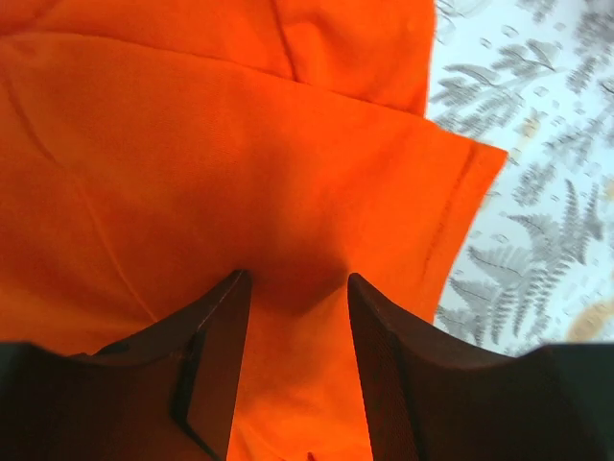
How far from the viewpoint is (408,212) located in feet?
0.562

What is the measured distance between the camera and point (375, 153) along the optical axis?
6.04 inches

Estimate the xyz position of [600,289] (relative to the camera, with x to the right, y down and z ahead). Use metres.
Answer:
(0.223, 0.041, 0.276)

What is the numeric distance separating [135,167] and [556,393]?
0.125 metres

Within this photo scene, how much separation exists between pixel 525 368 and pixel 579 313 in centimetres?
31.0

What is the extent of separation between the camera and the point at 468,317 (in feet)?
0.747

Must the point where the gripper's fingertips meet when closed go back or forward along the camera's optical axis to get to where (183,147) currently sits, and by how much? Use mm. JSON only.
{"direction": "back", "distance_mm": 22}

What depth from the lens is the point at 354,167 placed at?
0.499 ft

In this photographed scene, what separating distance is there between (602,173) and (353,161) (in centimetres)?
17.3

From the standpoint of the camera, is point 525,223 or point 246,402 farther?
point 525,223

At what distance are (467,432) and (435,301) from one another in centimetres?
16.4

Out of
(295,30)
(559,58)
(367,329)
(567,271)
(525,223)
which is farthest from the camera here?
(567,271)

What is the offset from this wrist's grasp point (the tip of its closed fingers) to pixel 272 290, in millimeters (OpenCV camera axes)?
(-10, 6, 8)

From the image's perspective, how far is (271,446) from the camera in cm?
18.1

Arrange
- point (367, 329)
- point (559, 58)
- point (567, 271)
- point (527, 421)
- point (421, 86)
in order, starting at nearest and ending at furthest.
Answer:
point (527, 421), point (367, 329), point (421, 86), point (559, 58), point (567, 271)

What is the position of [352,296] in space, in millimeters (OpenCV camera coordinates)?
(18, 22, 131)

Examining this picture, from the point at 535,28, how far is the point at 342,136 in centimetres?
10.2

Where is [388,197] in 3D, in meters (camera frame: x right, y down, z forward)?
(0.038, -0.016, 0.164)

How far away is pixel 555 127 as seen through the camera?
191 mm

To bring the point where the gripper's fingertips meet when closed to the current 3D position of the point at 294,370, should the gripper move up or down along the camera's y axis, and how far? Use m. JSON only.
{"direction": "down", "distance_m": 0.044}

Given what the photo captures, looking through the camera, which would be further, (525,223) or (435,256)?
(525,223)

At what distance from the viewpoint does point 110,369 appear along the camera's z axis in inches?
1.69

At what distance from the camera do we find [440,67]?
0.500ft

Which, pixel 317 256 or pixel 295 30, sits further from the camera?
pixel 317 256

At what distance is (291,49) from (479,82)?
8.8cm

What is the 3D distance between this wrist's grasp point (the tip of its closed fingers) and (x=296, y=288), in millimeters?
12

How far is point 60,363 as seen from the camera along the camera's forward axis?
3.9 centimetres
